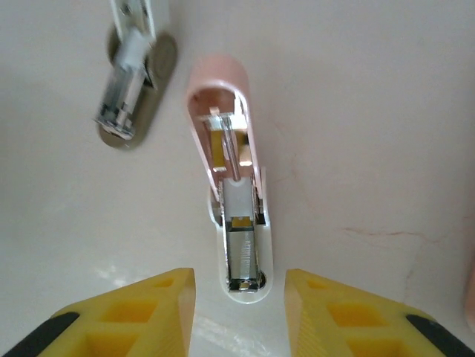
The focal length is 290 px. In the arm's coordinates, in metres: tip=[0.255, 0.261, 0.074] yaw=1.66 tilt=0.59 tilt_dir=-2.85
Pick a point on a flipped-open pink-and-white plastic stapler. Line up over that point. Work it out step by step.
Flipped-open pink-and-white plastic stapler: at (241, 245)
Spot straight below the gripper: (251, 260)
Gap right in the image ≈ -0.004 m
Gap up in the image ≈ 0.007 m
Image right, in the arm's axes = (cos(yaw), sin(yaw)) = (cos(1.66), sin(1.66)) = (-0.089, 0.996)
Image up, in the arm's axes = (-sin(yaw), cos(yaw)) = (-0.996, -0.089)
Move = gap right × image right + gap up × image up = -0.004 × (-0.089, 0.996) + 0.007 × (-0.996, -0.089) = (-0.007, -0.005) m
Target = tip + move = (0.255, 0.261) + (-0.007, -0.005) = (0.248, 0.256) m
Distance to move = √((-0.007)² + (-0.005)²) = 0.009 m
Already lined up (within 0.02 m)? 0.009 < 0.02, so yes
